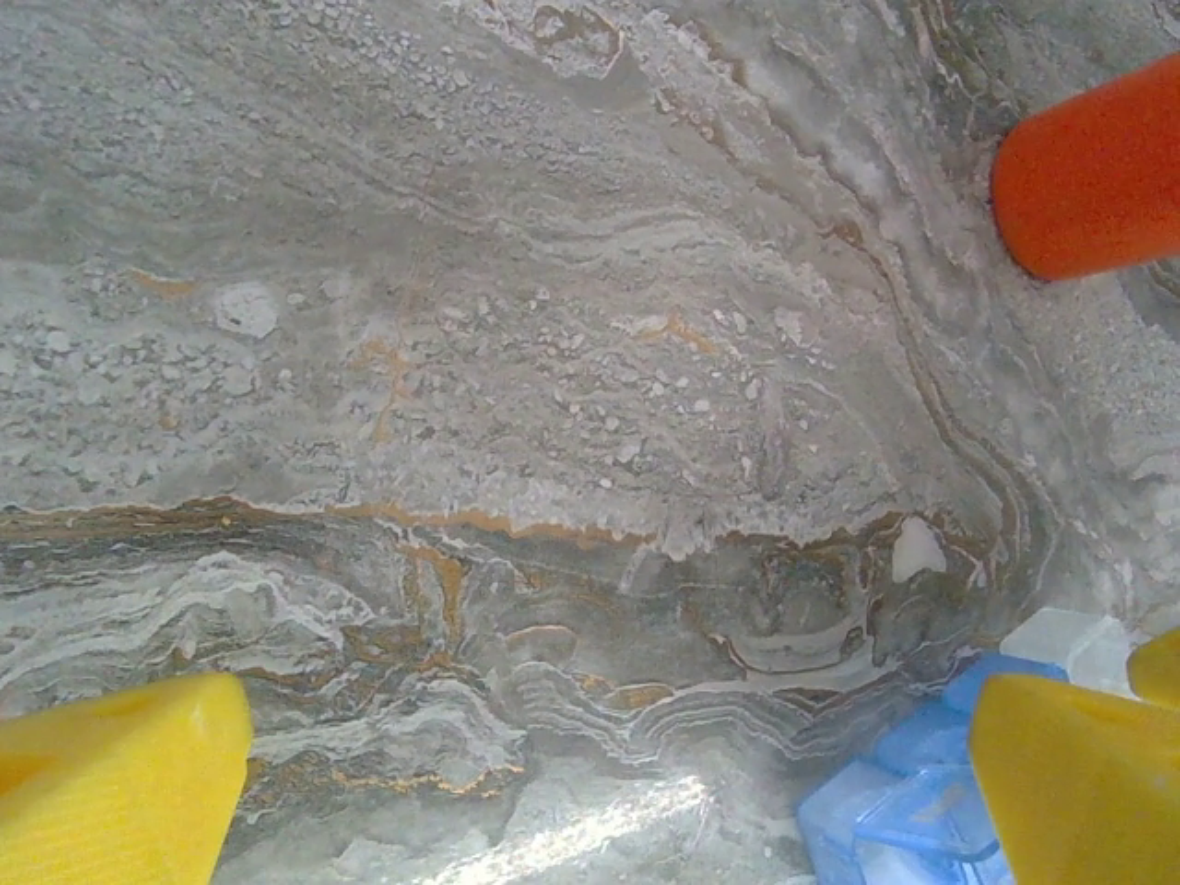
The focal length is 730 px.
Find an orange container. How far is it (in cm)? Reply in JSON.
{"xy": [1088, 174], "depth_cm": 19.9}
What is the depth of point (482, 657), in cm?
14.9
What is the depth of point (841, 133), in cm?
19.6
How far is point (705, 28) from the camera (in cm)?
17.7
